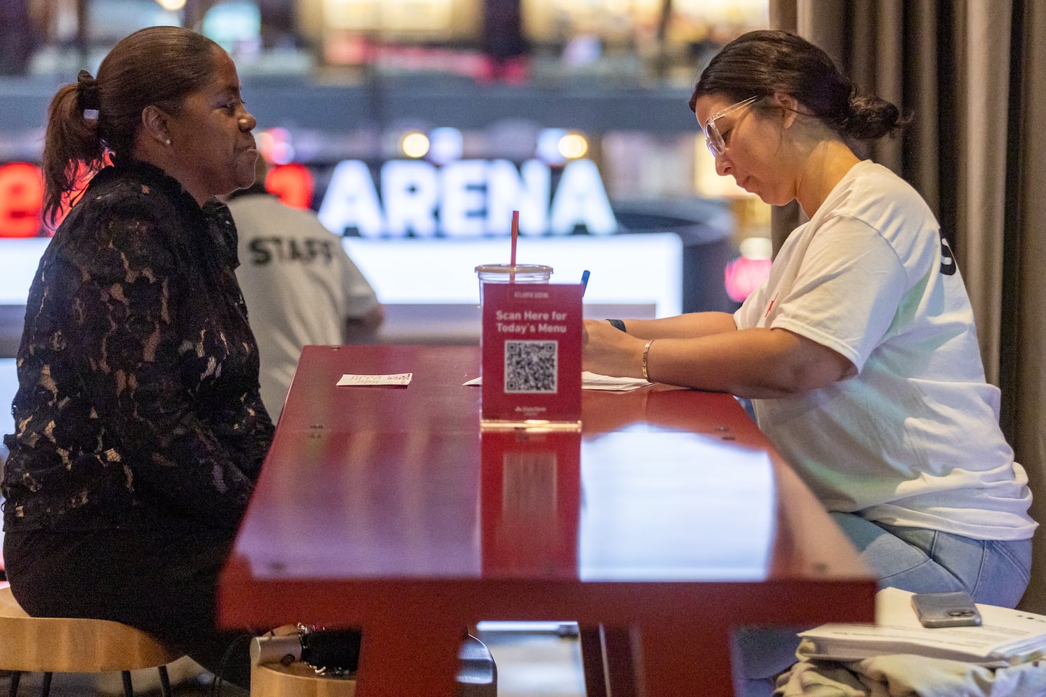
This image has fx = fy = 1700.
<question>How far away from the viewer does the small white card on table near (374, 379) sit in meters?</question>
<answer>Close to 2.32m.</answer>
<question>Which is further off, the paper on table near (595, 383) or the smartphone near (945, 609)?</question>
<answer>The farther one is the paper on table.</answer>
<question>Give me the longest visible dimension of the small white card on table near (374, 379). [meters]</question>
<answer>I'd guess 0.10m.</answer>
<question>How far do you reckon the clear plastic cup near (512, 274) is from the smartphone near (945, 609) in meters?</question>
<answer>That's roughly 0.67m.</answer>
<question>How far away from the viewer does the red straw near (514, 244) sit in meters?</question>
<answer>Looks like 2.22m.</answer>
